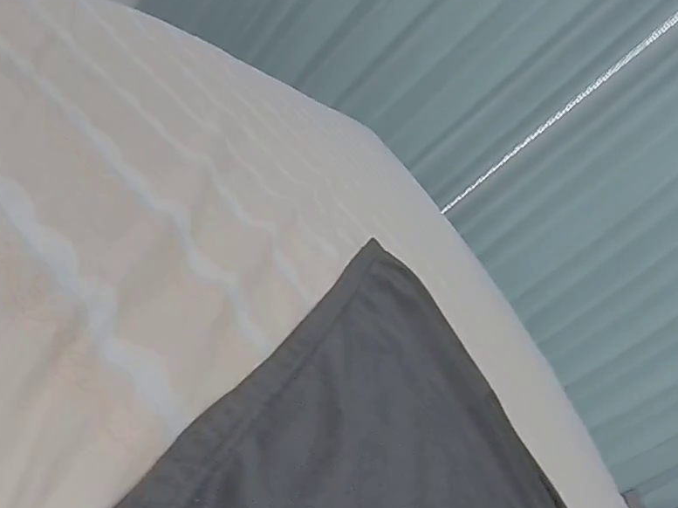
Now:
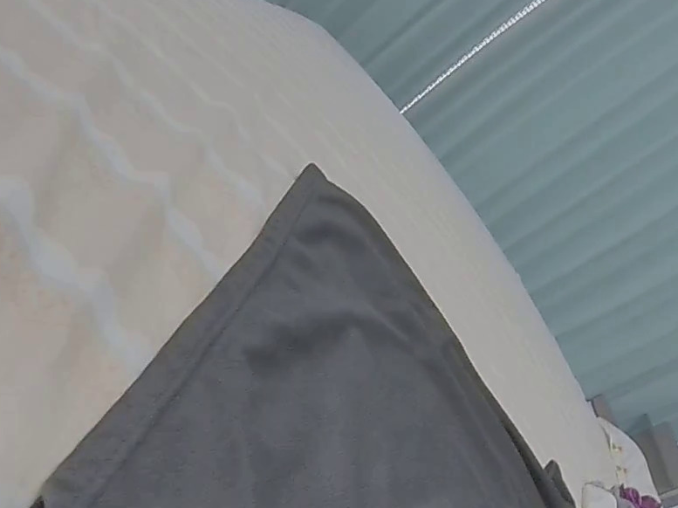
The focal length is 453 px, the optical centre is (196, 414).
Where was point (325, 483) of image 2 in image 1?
[398, 467]
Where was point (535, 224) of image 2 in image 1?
[566, 320]
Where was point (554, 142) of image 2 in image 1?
[584, 241]
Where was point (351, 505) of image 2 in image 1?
[417, 490]
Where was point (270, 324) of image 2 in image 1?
[352, 344]
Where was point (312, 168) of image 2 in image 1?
[372, 243]
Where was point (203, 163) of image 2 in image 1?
[295, 224]
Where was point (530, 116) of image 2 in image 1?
[561, 217]
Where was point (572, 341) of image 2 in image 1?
[603, 435]
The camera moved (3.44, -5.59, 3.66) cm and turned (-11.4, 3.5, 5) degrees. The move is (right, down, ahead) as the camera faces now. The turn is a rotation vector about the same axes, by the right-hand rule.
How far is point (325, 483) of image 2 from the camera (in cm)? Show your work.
Match in image 1: (398, 467)
Lens distortion: too large to triangulate
Depth by eye ≈ 19.0 cm
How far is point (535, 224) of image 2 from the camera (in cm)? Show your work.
Match in image 1: (566, 320)
Lens distortion: too large to triangulate
Depth by eye ≈ 123.9 cm
